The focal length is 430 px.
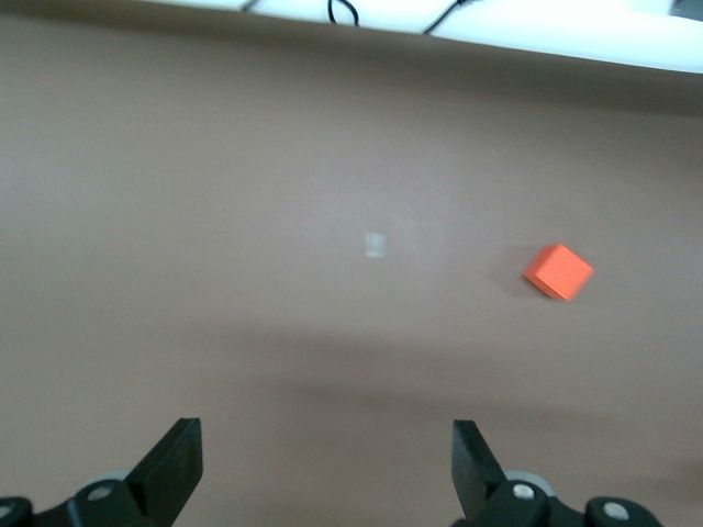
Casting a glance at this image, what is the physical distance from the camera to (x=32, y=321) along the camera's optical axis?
0.586 metres

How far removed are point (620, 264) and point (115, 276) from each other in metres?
0.673

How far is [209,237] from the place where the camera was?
1.881 feet

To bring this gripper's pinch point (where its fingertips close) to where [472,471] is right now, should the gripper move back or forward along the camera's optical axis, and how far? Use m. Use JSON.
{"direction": "back", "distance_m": 0.041}

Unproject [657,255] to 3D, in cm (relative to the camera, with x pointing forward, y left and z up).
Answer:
(54.6, -39.2, 1.7)

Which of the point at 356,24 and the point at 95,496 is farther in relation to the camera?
the point at 356,24

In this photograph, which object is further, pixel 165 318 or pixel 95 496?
pixel 165 318

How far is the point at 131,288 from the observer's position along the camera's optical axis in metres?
0.579

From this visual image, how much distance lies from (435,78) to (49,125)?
1.738ft

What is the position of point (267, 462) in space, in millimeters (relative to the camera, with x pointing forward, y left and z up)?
(572, 118, -263)

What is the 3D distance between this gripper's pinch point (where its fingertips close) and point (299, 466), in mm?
459

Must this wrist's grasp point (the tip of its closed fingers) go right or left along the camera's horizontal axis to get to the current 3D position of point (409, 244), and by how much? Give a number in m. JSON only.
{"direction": "right", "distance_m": 0.082}

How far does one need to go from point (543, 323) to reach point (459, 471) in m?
0.465

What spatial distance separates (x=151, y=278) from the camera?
22.74 inches

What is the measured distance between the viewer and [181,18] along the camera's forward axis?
22.51 inches

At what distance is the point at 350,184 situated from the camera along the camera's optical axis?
22.21 inches

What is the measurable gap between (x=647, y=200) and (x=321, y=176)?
16.75 inches

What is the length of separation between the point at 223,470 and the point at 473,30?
0.676 metres

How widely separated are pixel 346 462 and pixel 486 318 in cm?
26.7

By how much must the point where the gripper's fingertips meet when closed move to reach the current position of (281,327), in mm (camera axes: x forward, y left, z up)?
(406, 88, -17)

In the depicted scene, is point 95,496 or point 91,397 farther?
point 91,397

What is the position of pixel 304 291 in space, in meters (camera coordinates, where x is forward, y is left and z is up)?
(0.568, 0.067, -0.031)

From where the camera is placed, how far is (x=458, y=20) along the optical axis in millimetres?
552

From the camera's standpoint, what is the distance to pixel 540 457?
1.823ft

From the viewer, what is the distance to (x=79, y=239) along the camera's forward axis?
58.2 centimetres
